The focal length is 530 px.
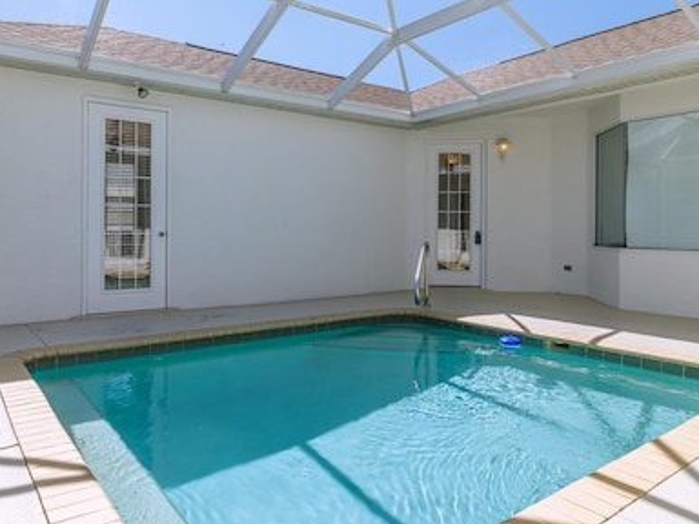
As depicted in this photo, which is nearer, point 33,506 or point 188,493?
point 33,506

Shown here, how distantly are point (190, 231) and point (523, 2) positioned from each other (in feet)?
16.1

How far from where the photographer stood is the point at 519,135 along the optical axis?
9130mm

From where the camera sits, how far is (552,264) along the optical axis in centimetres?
915

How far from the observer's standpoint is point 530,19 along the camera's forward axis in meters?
6.07

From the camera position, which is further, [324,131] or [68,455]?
[324,131]

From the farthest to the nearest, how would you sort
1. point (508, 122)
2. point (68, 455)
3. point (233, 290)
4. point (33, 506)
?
point (508, 122), point (233, 290), point (68, 455), point (33, 506)

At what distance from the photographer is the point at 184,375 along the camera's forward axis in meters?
4.78

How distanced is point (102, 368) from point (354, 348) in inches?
101

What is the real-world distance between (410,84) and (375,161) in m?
1.42

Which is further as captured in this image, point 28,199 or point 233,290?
point 233,290

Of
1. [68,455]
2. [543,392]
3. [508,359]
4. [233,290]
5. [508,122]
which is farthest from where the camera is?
[508,122]

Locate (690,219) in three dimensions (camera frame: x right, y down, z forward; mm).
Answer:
(4336, -570, 7053)

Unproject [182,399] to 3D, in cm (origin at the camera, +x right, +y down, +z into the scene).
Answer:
(-133, 108, 422)

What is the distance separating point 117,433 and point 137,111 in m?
4.45

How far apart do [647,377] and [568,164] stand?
481 cm

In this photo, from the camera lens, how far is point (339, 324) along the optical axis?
678 cm

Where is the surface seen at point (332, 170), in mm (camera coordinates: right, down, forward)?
(-298, -1500, 8515)

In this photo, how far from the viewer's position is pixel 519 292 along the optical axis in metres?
9.20

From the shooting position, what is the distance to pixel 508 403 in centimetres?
437

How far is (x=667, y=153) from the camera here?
7236mm

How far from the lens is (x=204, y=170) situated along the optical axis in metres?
7.10

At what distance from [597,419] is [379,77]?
5726 mm
